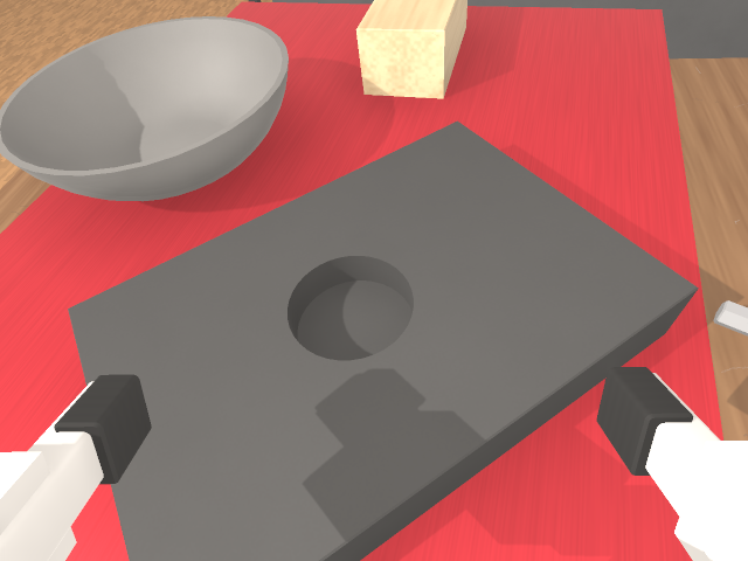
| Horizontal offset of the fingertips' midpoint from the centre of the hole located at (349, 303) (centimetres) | 5 |
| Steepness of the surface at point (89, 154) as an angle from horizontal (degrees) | 40 |
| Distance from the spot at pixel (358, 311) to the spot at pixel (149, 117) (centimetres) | 19 |
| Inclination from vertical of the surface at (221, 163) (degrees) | 32 |
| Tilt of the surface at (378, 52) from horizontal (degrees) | 90 |
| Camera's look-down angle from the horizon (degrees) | 51 |
